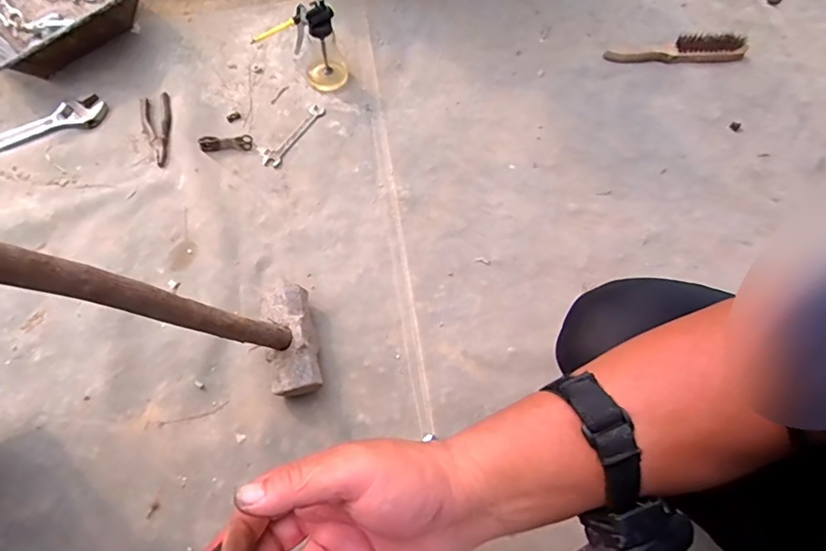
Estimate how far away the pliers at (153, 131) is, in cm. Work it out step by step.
Edge pixels: (160, 94), (165, 166)
Real size parallel to the image plane ≈ 13.2 cm
Size in pixels = √((165 - 160)² + (166 - 94)²) = 72 px
Focal length ≈ 490 px
Depth = focal length · real size / size in pixels = 490 · 13.2 / 72 = 89.8 cm
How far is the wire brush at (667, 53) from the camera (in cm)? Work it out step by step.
Edge pixels: (606, 50), (748, 48)
Real size parallel to the image plane ≈ 27.1 cm
Size in pixels = √((748 - 606)² + (50 - 48)²) = 142 px
Depth = focal length · real size / size in pixels = 490 · 27.1 / 142 = 93.5 cm
